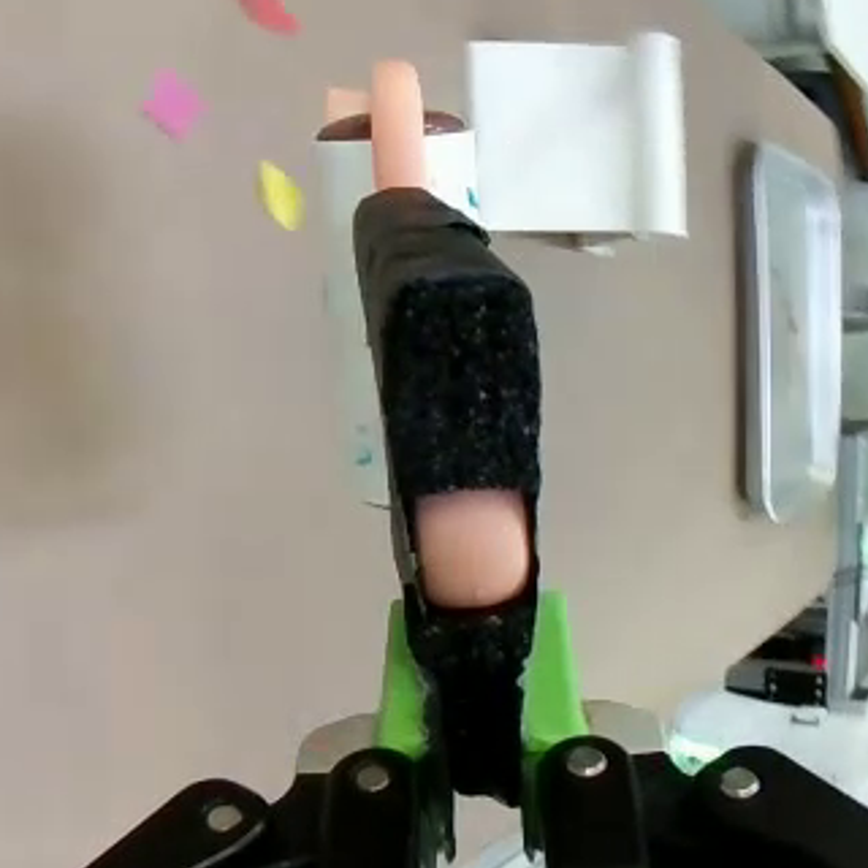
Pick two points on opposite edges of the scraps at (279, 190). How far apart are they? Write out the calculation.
Physical size ≈ 3.0 cm
Opposite edges: (264, 161), (297, 226)
Size in pixels = sqrt((297 - 264)^2 + (226 - 161)^2) = 73 px
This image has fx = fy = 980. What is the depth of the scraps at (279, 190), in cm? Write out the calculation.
Distance from the camera = focal length * physical size / size in pixels = 980 * 3.0 / 73 = 40.3 cm
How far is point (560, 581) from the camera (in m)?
0.59
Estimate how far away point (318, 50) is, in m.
0.40
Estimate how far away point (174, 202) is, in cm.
34.2
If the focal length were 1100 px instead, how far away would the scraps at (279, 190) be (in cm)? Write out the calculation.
Distance from the camera = focal length * physical size / size in pixels = 1100 * 3.0 / 73 = 45.2 cm
